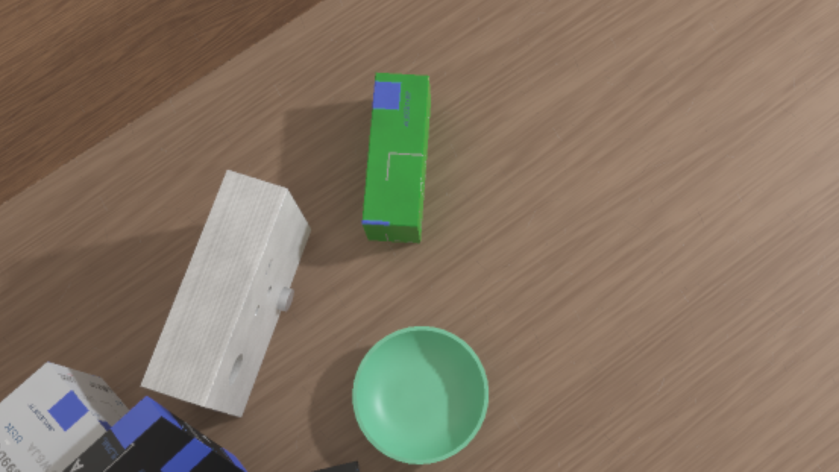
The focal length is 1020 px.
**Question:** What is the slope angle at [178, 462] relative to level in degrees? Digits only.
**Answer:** 68

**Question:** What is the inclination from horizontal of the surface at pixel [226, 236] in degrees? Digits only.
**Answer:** 0

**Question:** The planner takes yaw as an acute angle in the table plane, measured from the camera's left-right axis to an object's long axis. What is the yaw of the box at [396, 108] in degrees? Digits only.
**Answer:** 86

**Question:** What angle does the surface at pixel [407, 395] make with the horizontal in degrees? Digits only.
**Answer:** 0

